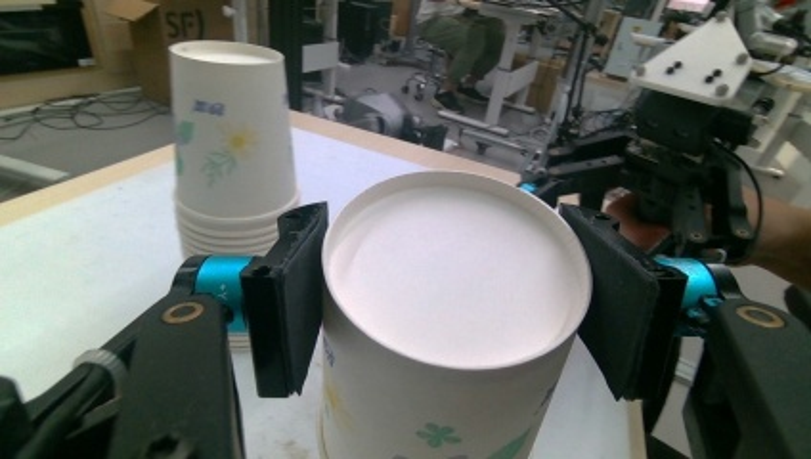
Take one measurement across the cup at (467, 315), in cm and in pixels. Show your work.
Actual size ~ 5.2 cm
Opposite edges: (324, 313), (582, 318)
Size in pixels = sqrt((582 - 324)**2 + (318 - 313)**2) = 258 px
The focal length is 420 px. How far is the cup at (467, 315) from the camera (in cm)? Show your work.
Depth = focal length * actual size / size in pixels = 420 * 5.2 / 258 = 8.5 cm
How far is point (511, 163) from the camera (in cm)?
227.9
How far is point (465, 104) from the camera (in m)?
3.124
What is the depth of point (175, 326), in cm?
6.4
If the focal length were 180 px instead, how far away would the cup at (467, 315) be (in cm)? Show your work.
Depth = focal length * actual size / size in pixels = 180 * 5.2 / 258 = 3.6 cm
